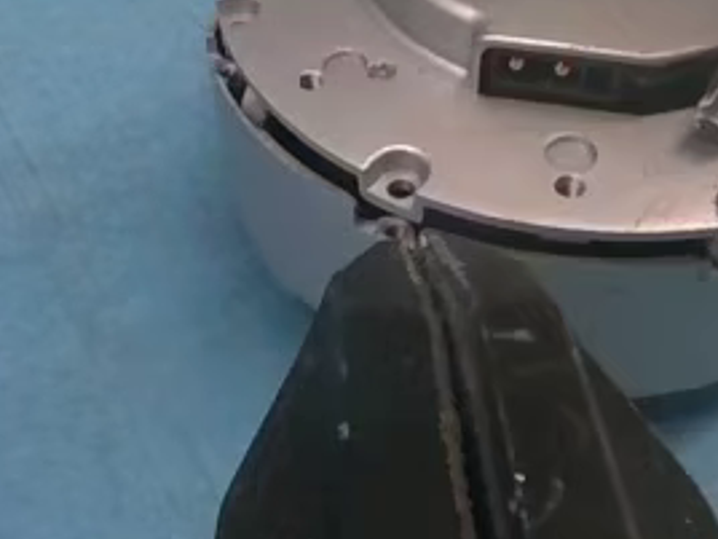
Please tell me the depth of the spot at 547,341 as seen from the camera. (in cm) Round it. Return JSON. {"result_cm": 8}
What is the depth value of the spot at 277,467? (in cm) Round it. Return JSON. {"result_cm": 7}
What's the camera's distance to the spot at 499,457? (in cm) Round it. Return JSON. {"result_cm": 7}
